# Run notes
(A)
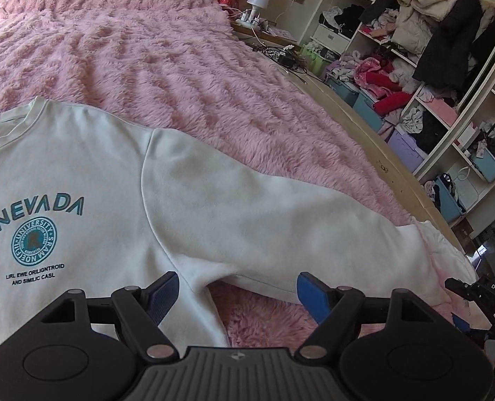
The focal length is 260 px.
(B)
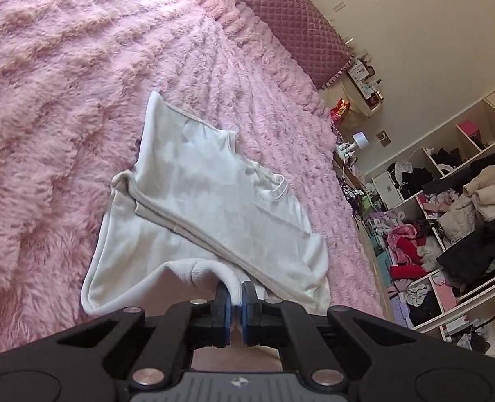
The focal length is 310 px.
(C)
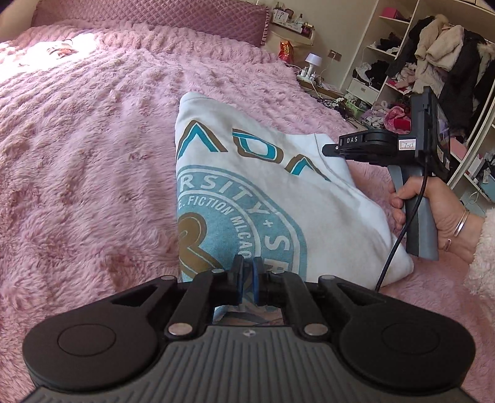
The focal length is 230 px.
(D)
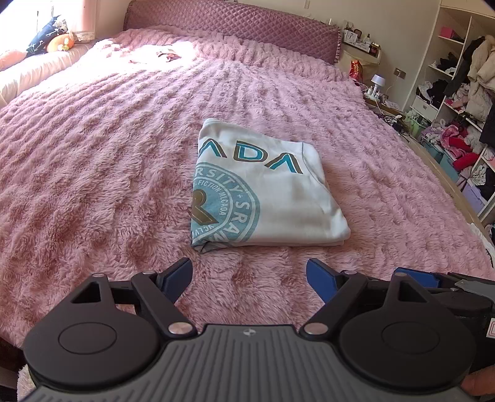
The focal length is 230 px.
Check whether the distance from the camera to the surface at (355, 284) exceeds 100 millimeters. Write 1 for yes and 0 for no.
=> 0
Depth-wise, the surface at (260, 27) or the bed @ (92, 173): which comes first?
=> The bed @ (92, 173)
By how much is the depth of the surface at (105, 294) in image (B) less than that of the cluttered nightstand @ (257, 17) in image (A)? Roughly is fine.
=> 889 millimeters
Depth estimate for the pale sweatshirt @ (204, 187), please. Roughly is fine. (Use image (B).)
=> 458 millimeters
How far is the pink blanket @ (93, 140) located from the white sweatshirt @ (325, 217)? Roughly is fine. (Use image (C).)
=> 299 millimeters
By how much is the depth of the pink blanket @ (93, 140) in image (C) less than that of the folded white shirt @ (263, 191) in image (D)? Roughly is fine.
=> 126 millimeters
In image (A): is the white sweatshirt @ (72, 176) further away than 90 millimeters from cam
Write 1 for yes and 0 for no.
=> 1
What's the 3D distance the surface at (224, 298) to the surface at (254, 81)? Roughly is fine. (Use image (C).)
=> 934 millimeters
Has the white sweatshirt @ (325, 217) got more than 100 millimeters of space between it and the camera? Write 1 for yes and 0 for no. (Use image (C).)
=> 1
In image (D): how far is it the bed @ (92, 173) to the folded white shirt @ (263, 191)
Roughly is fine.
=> 316 millimeters
